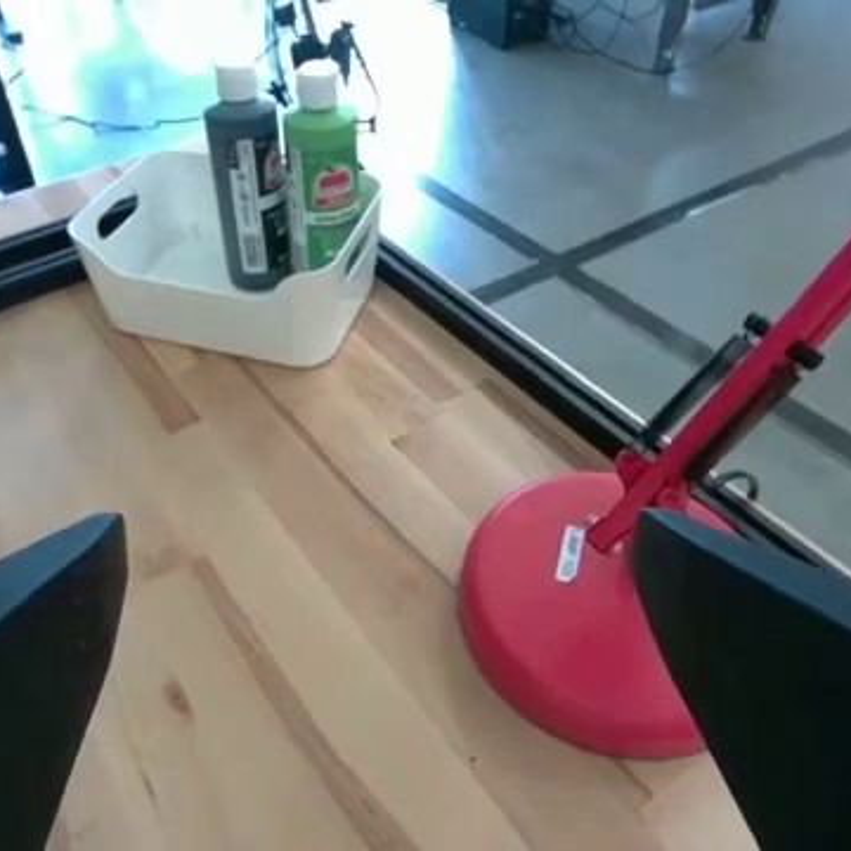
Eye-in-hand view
Sighting down the gripper, is the green bottle at (325,161) within 1.7 cm of that line? True or false?
Answer: false
Moving forward 100 cm along where it's aimed, does the hand stay short of the green bottle at (325,161)? True or false?
Answer: false
